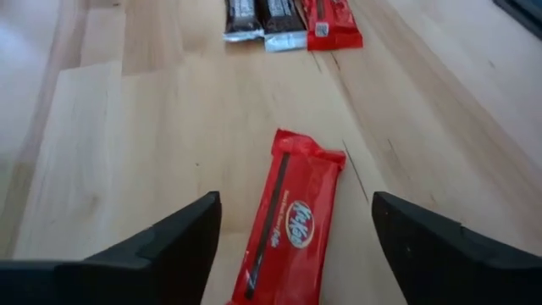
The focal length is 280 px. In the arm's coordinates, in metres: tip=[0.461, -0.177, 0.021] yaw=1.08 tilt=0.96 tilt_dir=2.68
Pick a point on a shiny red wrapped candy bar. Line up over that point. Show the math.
Shiny red wrapped candy bar: at (292, 221)
Going straight down, the gripper lands at: (298, 211)
Gap right in the picture ≈ -0.002 m
Gap up in the picture ≈ -0.005 m
Picture right, in the arm's axes = (cos(yaw), sin(yaw)) = (cos(1.08), sin(1.08)) = (0.471, 0.882)
Picture up, in the arm's axes = (-sin(yaw), cos(yaw)) = (-0.882, 0.471)
Move = gap right × picture right + gap up × picture up = -0.002 × (0.471, 0.882) + (-0.005) × (-0.882, 0.471) = (0.003, -0.004) m
Goal = tip + move = (0.461, -0.177) + (0.003, -0.004) = (0.464, -0.181) m
Distance to move = √(0.003² + (-0.004)²) = 0.005 m
Lined up already (within 0.02 m)? 0.005 < 0.02, so yes
